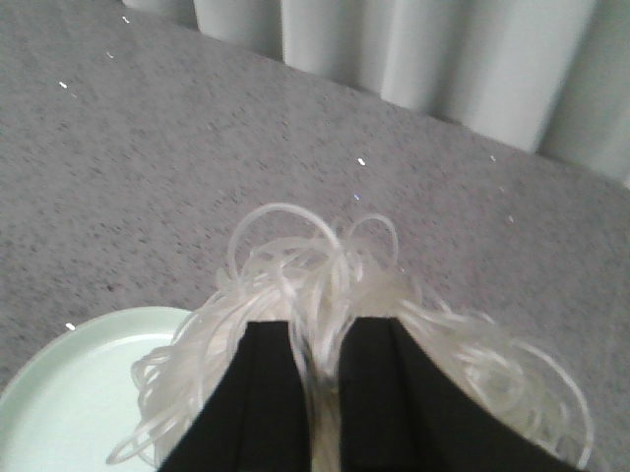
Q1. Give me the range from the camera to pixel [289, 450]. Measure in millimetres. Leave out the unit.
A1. 67

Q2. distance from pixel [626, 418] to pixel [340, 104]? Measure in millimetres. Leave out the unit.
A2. 392

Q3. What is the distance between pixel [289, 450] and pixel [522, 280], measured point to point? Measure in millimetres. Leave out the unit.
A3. 383

